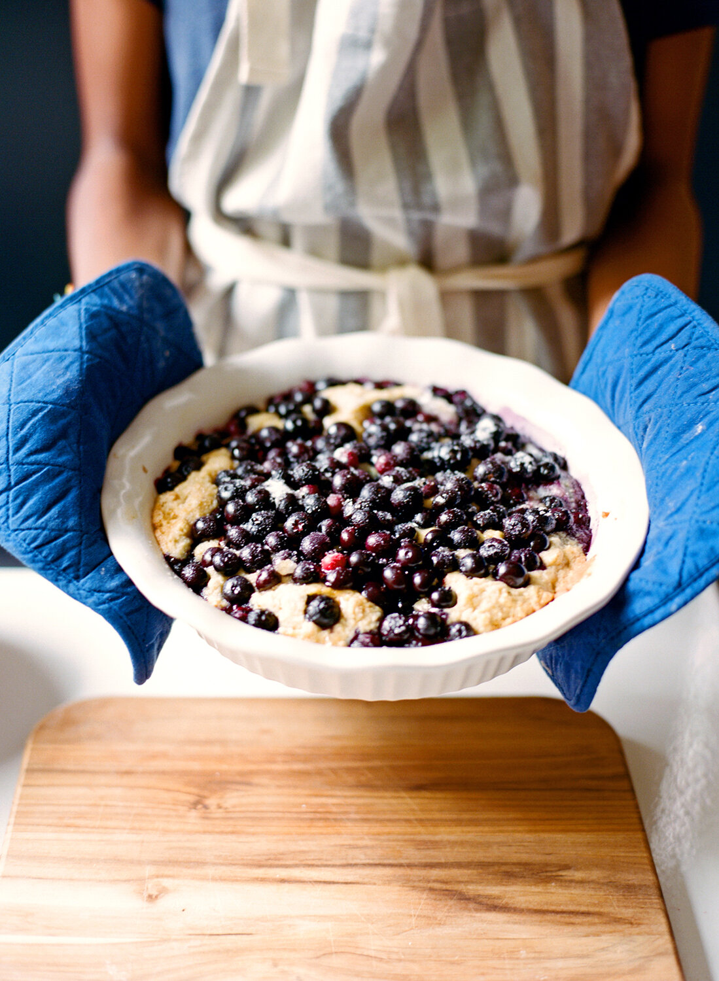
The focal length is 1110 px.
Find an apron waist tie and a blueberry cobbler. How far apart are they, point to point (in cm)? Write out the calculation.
Apron waist tie: pixel (394, 280), depth ≈ 74.0 cm
Blueberry cobbler: pixel (369, 517), depth ≈ 55.6 cm
Gap across the image ≈ 15.4 cm
Depth gap = 74.0 - 55.6 = 18.4 cm
Total distance = √(gap across the image² + depth gap²) = √(15.4² + 18.4²) = 24.0 cm
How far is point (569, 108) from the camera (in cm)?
70.1
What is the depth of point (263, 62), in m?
0.668
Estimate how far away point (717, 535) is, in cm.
50.5
